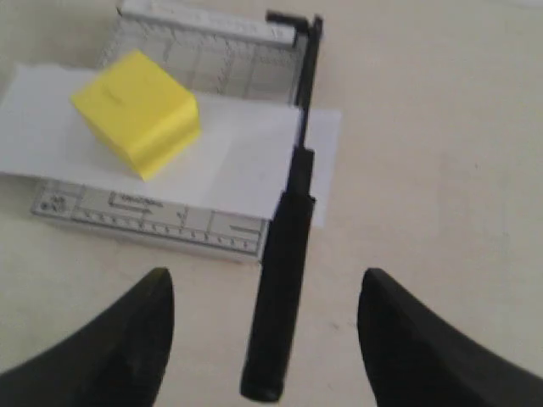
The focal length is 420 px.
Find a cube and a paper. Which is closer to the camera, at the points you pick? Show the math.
Cube: at (134, 106), depth ≈ 28.9 cm
Paper: at (234, 170), depth ≈ 33.8 cm
Comparison: 28.9 < 33.8
Answer: cube
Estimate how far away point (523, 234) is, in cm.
37.7
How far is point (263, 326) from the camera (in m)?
0.189
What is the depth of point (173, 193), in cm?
32.9
